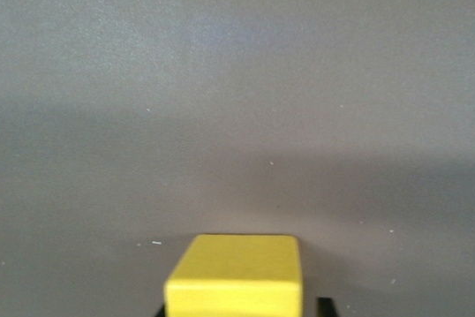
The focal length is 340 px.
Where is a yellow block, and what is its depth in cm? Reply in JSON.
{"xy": [236, 305], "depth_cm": 12.1}
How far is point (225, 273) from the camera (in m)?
0.13
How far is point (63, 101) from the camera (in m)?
0.16
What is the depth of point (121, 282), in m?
0.18
